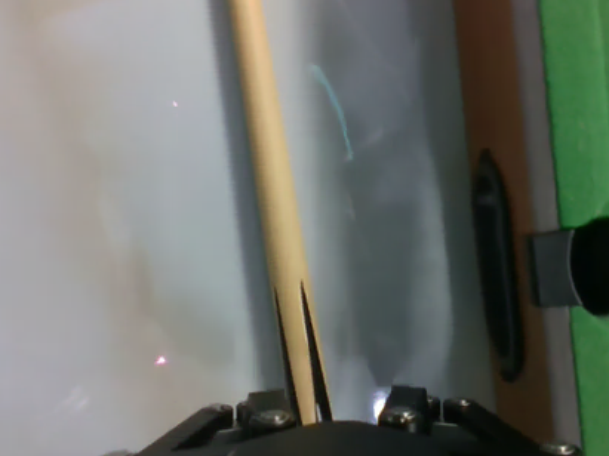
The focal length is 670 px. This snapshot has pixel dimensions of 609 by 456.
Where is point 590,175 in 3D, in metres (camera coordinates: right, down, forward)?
(0.089, -0.016, 0.204)

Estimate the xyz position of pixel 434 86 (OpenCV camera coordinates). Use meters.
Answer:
(0.054, -0.059, 0.273)

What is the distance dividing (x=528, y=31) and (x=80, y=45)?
0.174 meters

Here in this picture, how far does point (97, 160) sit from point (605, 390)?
0.207 metres

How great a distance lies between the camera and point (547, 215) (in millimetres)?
205

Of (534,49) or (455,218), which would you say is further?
(455,218)

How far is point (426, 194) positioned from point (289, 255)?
63 mm

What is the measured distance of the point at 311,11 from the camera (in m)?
0.271

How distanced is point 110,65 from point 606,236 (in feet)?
0.656

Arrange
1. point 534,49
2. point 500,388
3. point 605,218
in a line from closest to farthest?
point 534,49 < point 605,218 < point 500,388

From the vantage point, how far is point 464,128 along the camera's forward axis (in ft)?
0.901

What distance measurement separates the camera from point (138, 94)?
0.274m

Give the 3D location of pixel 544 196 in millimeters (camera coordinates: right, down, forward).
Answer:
(75, -10, 205)

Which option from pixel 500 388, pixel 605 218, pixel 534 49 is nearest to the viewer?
pixel 534 49

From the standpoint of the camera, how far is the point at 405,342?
28.1 cm

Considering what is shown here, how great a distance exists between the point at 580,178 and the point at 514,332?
0.202ft

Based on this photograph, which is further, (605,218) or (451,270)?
(451,270)

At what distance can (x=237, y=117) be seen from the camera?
0.274 m

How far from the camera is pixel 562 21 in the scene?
20.1cm

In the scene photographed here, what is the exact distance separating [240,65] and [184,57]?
0.024m

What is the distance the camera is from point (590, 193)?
0.205m

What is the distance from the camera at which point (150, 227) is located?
27.8cm
